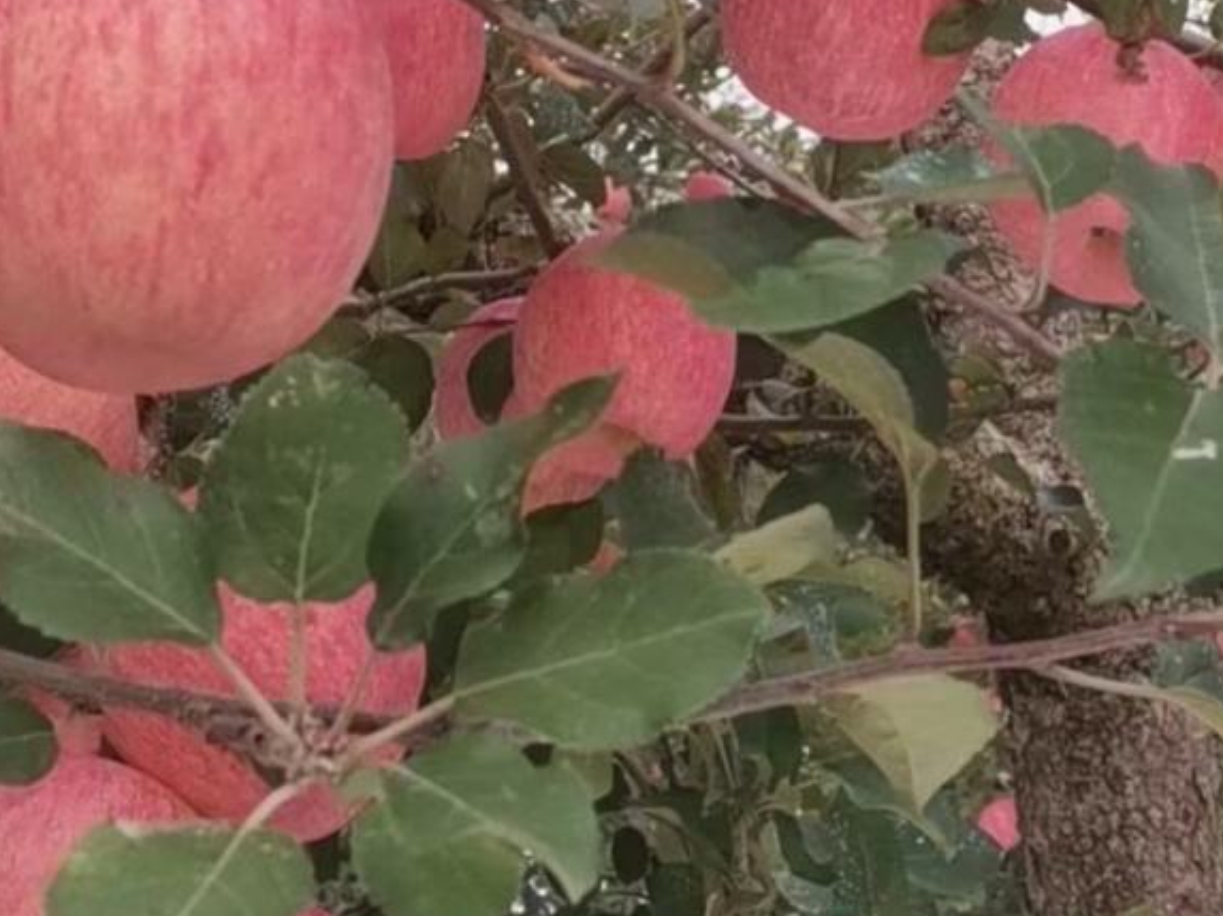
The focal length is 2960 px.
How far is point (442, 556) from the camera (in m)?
0.616
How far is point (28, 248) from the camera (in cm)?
64.5
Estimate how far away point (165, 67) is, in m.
0.638
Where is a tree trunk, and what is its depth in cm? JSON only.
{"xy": [1083, 739], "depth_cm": 158.8}
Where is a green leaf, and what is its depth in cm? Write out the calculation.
Position in the image: (613, 654)
Edge pixels: (457, 695), (765, 613)
Apparent size = √((765 − 457)² + (695 − 613)²) = 319 px
Actual size ≈ 6.2 cm
Depth = focal length × actual size / apparent size = 2960 × 6.2 / 319 = 57.5 cm
